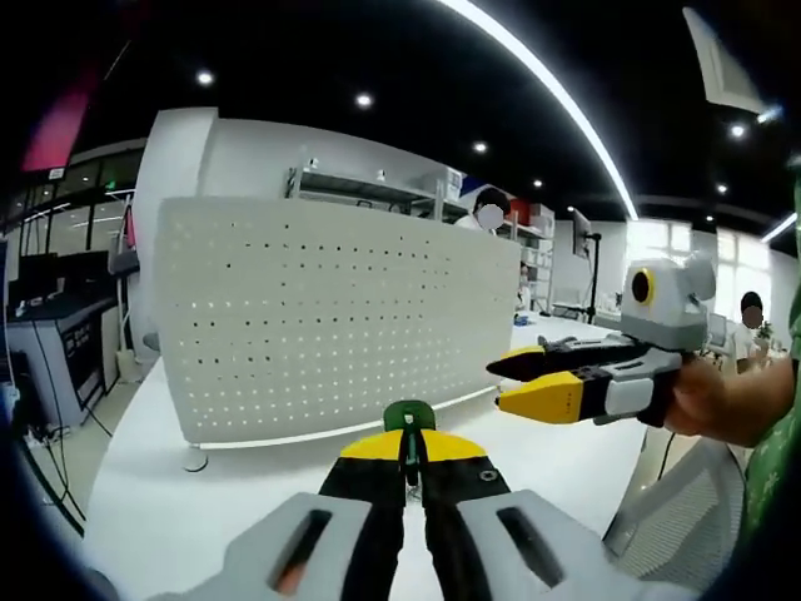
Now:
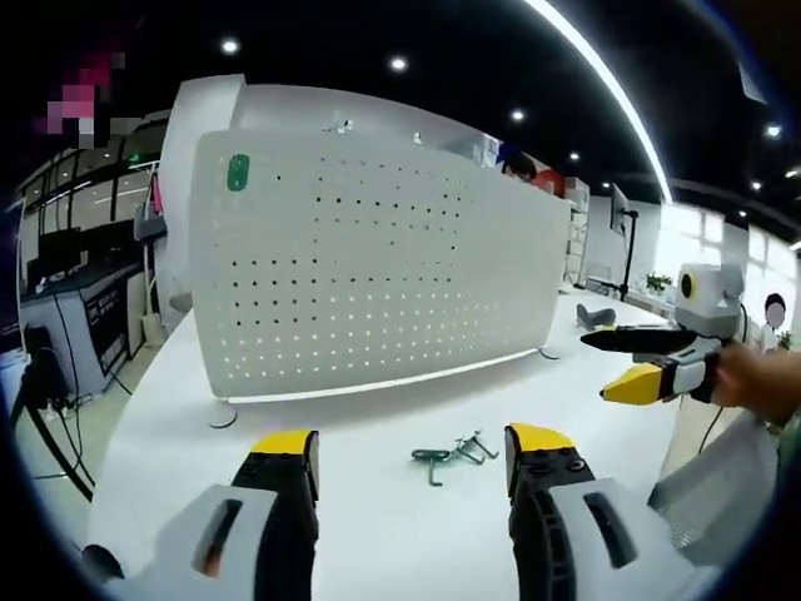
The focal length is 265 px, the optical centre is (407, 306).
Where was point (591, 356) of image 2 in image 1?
hidden
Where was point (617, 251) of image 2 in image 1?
[584, 273]
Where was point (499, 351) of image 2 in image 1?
[456, 391]
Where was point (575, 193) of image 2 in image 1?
[539, 220]
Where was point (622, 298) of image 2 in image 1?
[590, 321]
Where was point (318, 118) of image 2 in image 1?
[286, 155]
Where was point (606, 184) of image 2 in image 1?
[570, 208]
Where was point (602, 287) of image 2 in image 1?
[569, 312]
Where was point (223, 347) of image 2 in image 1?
[191, 399]
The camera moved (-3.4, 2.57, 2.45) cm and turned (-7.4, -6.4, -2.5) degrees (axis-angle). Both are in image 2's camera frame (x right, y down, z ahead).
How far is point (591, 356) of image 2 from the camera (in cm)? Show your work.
In image 1: hidden, so can't triangulate
Estimated depth ≈ 58.3 cm
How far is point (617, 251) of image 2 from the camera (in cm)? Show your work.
In image 1: (584, 273)
Lens distortion: too large to triangulate
Estimated depth ≈ 378.4 cm
